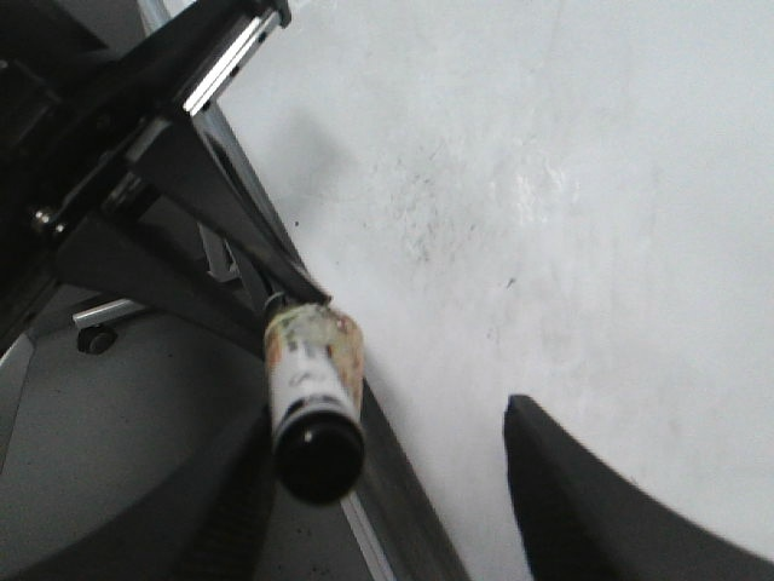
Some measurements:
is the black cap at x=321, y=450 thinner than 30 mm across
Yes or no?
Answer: yes
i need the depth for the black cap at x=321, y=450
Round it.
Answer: 9 cm
